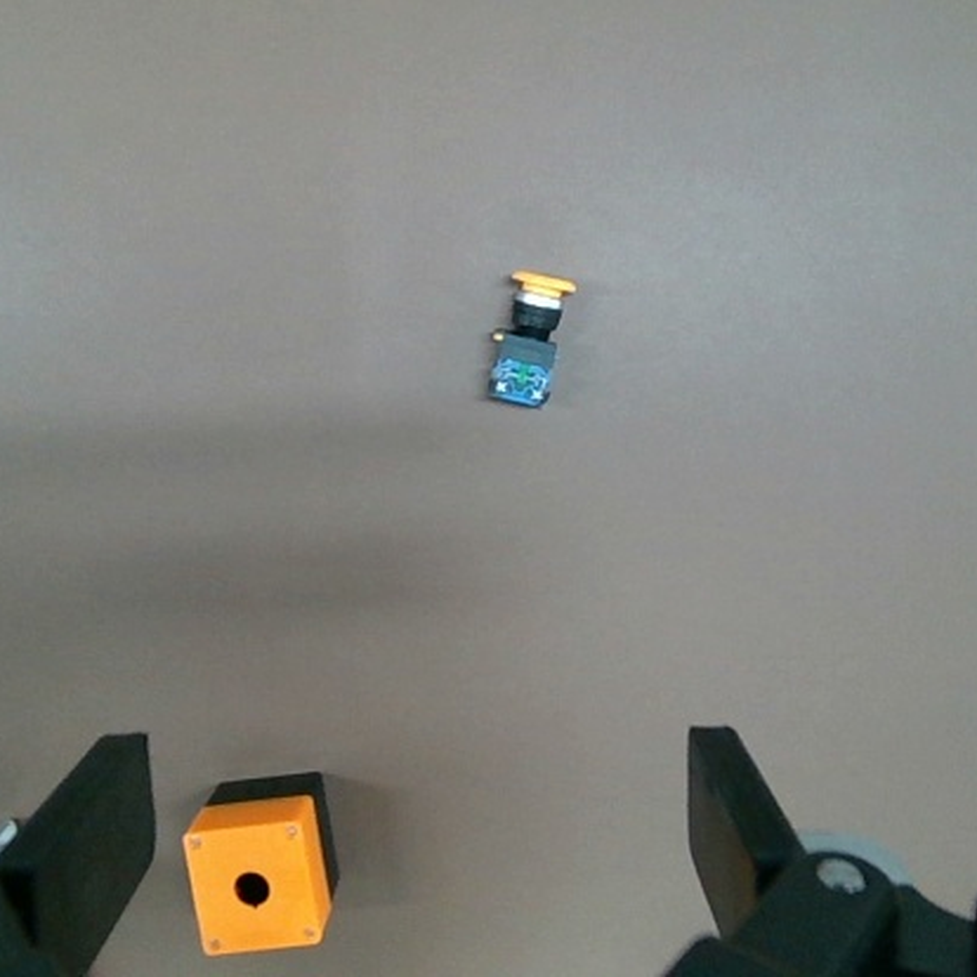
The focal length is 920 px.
the orange box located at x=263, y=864 depth along approach from the fingertips ... 34.9 centimeters
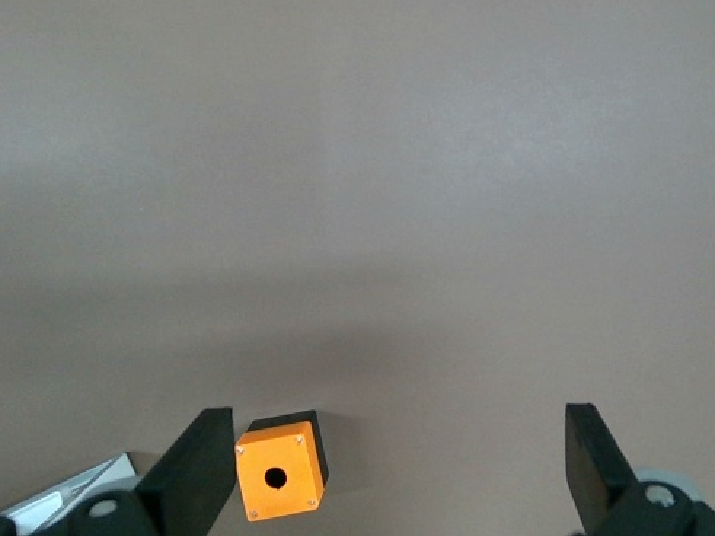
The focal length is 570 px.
the orange box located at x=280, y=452 depth along approach from the fingertips ... 36.5 centimeters
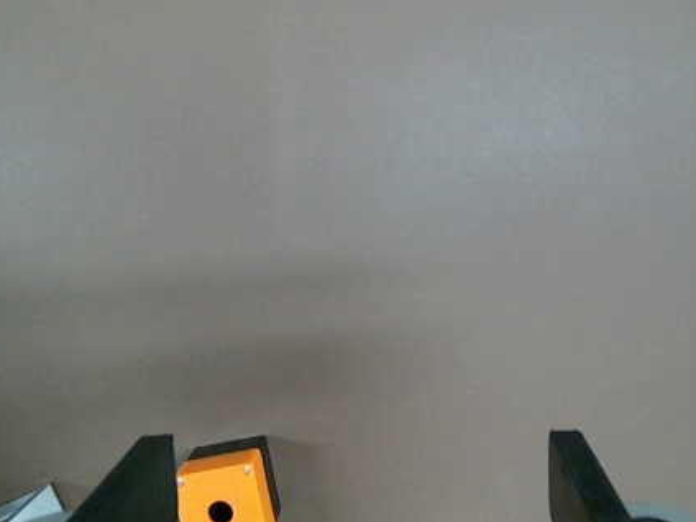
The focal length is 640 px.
the orange box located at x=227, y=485 depth along approach from the fingertips ... 36.1 centimeters
